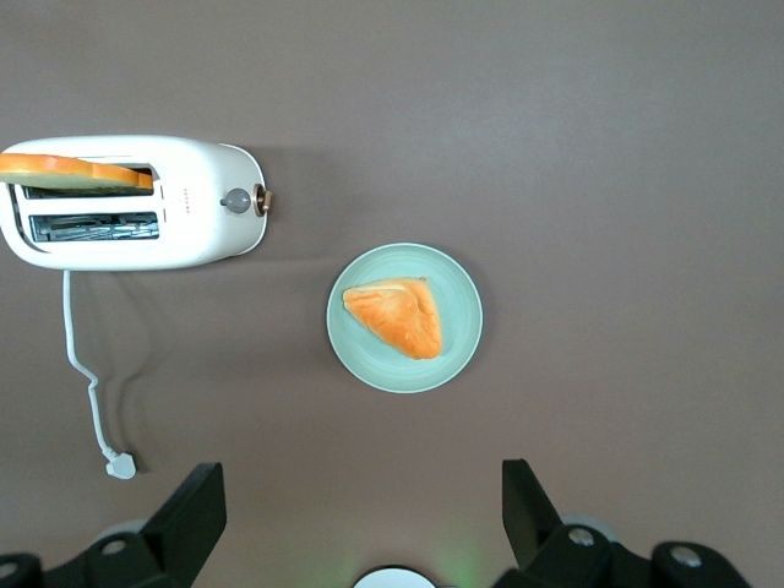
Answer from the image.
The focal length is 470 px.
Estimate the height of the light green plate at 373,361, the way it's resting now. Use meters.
I'd say 0.017 m.
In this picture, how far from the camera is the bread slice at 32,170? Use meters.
0.370 m from the camera.
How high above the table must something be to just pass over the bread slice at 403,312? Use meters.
It reaches 0.046 m.
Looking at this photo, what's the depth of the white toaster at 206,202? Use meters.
0.446 m or so.
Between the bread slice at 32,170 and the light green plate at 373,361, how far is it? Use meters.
I get 0.410 m.
